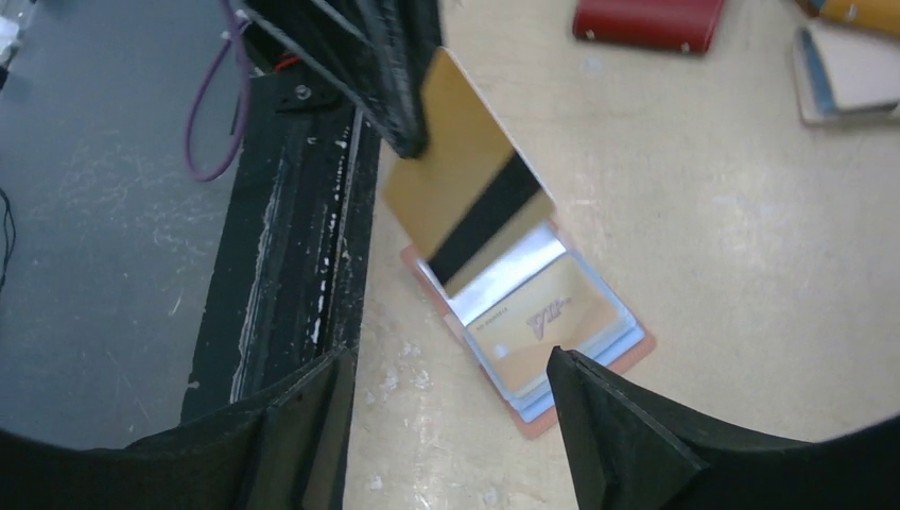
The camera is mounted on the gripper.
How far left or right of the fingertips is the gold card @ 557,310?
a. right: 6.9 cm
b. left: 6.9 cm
a.

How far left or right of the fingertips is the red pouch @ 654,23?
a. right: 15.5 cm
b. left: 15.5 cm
a.

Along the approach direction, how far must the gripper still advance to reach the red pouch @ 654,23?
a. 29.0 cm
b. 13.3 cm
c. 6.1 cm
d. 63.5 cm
a.

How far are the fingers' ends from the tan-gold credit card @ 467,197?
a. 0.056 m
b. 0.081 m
a.

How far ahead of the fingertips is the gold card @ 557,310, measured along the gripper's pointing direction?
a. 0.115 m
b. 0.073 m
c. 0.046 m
a.

